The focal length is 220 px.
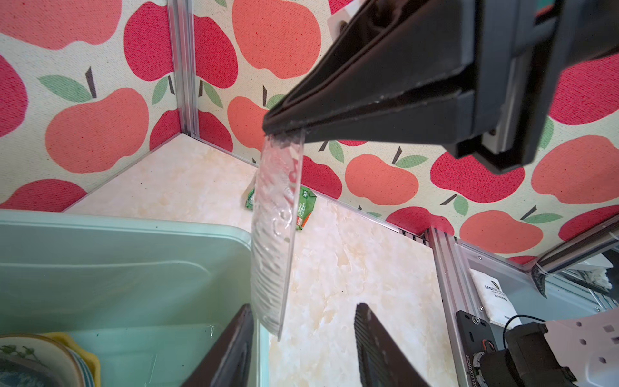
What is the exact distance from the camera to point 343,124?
0.275ft

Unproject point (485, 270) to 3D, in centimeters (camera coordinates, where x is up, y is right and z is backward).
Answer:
(-19.3, 46.3, -55.3)

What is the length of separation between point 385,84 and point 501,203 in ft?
2.101

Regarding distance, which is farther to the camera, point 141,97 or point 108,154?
point 141,97

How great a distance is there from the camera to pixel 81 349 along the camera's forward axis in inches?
9.45

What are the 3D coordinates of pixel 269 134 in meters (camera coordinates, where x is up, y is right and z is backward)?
(0.024, -0.017, -0.101)

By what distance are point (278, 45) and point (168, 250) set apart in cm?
41.6

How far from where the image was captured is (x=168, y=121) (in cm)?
54.8

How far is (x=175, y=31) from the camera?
0.455 metres

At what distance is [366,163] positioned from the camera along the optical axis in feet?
1.785

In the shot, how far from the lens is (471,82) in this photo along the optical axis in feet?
0.203

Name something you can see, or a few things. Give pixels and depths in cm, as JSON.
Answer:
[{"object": "yellow scalloped plate", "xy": [91, 358], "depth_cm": 23.7}]

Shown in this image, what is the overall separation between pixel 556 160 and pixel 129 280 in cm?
73.6

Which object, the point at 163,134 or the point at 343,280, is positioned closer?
the point at 343,280

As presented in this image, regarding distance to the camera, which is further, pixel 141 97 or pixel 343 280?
pixel 141 97

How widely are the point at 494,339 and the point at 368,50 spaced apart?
587mm

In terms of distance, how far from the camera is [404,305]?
0.423m

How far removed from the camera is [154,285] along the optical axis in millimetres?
230
